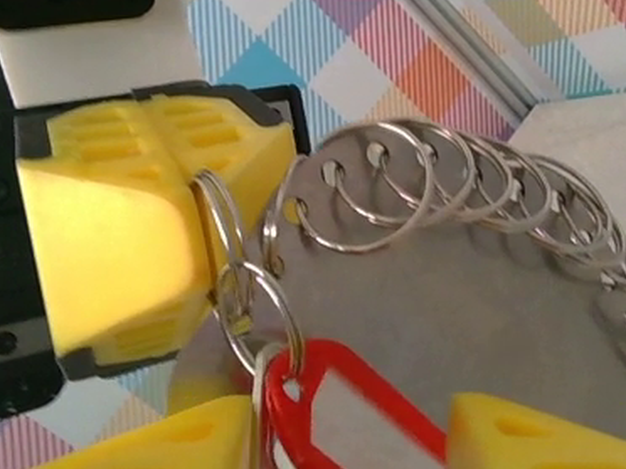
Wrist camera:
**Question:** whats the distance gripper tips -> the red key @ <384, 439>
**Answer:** Approx. 0.7cm.

